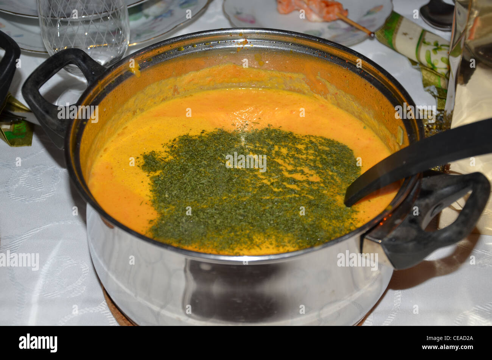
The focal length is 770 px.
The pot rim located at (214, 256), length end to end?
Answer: about 0.226 metres
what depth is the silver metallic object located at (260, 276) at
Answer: about 0.477 metres
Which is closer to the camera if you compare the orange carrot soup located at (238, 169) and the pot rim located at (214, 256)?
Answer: the pot rim
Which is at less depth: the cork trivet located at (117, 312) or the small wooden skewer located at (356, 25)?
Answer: the cork trivet
